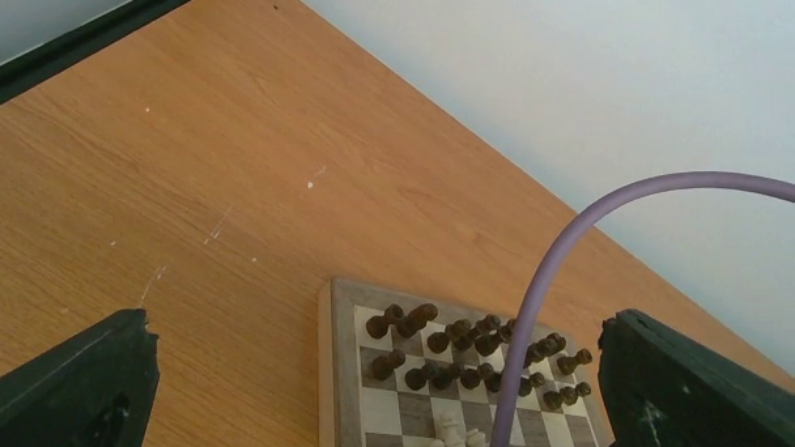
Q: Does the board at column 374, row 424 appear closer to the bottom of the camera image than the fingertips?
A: yes
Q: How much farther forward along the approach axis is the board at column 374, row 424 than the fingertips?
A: ~0.170 meters
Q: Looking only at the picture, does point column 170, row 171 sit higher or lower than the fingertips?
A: higher
